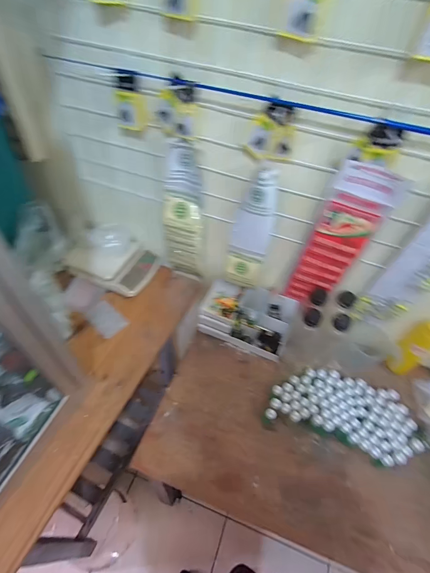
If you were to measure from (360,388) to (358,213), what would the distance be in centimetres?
41.6

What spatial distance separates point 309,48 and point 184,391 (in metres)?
0.696

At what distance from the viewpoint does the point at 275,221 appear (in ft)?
2.141

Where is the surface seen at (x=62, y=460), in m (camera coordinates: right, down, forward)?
(-0.268, 0.307, 0.530)

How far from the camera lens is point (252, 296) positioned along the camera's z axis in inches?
33.01

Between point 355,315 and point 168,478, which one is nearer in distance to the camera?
point 168,478

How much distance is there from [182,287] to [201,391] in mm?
286

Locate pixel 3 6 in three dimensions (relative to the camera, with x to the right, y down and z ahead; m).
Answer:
(-0.366, -0.485, 0.522)

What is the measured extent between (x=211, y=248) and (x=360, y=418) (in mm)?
531

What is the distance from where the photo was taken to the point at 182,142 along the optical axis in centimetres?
59.2

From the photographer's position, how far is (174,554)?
3.598 ft

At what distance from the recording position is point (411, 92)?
0.431 metres

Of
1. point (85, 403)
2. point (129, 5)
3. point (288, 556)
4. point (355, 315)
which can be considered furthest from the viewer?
point (288, 556)

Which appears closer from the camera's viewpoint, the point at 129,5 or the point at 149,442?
the point at 129,5

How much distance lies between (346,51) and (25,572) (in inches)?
61.67

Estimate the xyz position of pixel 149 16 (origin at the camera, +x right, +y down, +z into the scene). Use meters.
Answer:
(-0.103, -0.426, 0.474)

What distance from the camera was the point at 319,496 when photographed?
61.0 cm

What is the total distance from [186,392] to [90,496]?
50.8 cm

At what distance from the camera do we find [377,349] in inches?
30.39

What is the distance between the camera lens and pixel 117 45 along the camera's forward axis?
512 millimetres

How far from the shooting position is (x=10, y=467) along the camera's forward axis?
49.1 cm

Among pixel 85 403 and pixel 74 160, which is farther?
pixel 74 160

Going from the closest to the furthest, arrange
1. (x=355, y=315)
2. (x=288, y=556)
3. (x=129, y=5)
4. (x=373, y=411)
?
(x=129, y=5) < (x=373, y=411) < (x=355, y=315) < (x=288, y=556)
